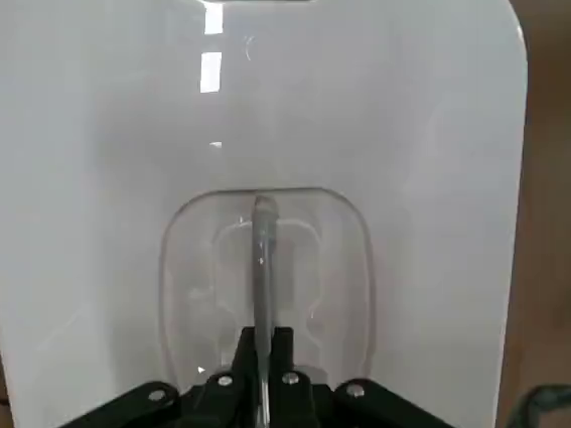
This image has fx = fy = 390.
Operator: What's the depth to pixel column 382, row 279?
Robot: approximately 17.0 cm
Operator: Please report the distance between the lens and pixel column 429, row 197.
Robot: approximately 16.4 cm
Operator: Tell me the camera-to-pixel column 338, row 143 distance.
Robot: approximately 15.8 cm
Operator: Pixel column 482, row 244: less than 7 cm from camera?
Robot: nope
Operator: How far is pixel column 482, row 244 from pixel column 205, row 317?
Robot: approximately 12.5 cm
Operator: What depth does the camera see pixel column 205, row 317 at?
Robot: approximately 16.6 cm
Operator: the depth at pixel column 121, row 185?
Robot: approximately 15.6 cm
